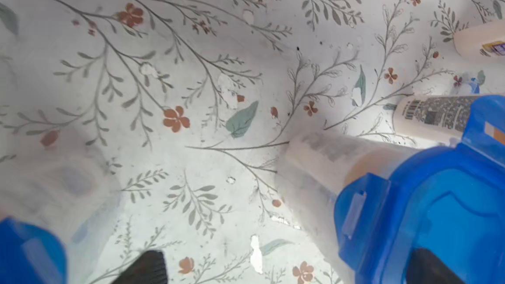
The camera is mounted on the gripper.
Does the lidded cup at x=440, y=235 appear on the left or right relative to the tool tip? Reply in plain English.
In this image, the lidded cup at x=440, y=235 sits on the gripper's right.
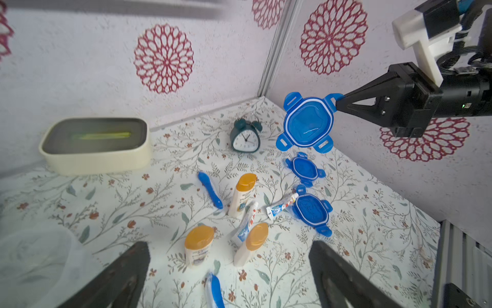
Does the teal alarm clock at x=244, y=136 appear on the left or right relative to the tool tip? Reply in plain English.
In this image, the teal alarm clock at x=244, y=136 sits on the gripper's right.
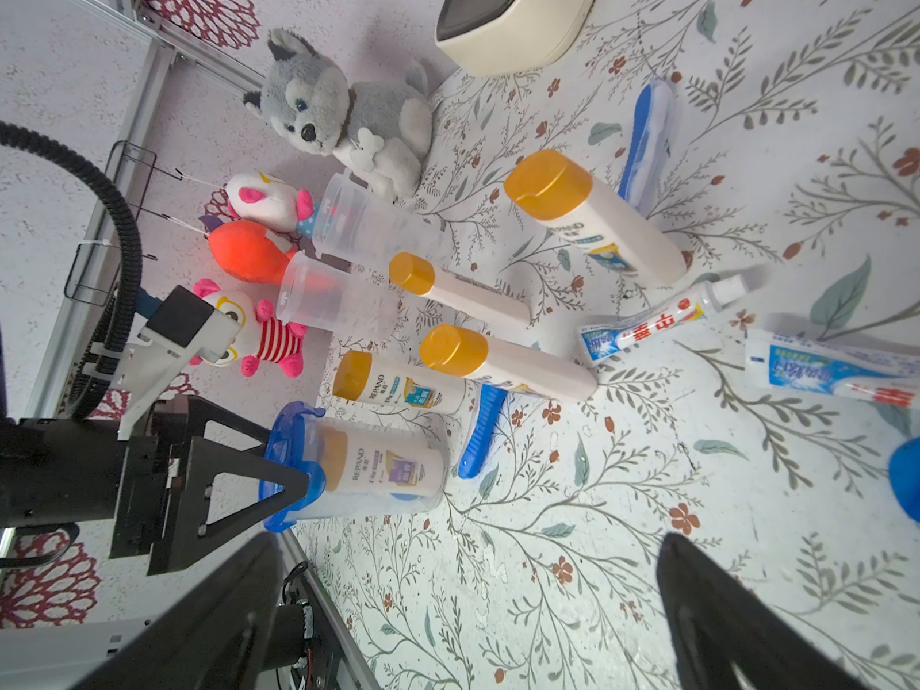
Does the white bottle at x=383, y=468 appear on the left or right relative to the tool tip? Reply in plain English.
In this image, the white bottle at x=383, y=468 sits on the gripper's left.
